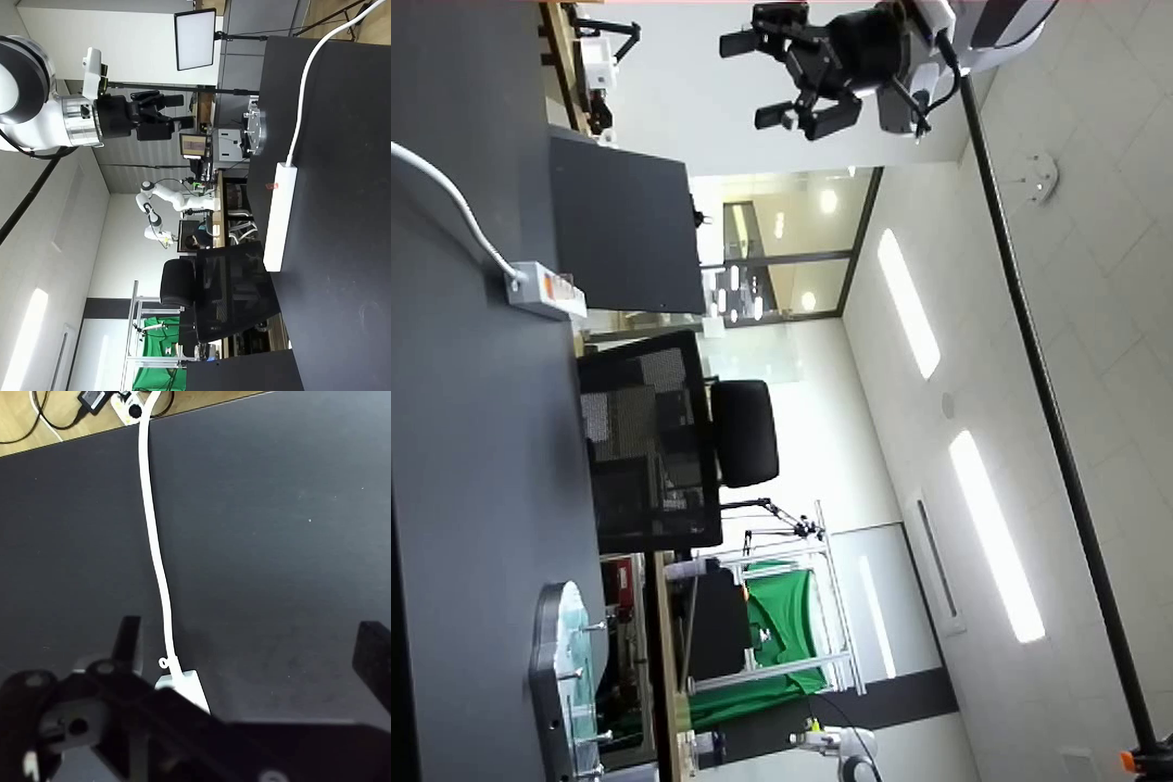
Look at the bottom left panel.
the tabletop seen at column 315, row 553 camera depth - 42.3 cm
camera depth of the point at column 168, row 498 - 43.4 cm
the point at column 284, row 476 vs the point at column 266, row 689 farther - the point at column 266, row 689
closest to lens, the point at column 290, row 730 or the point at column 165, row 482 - the point at column 290, row 730
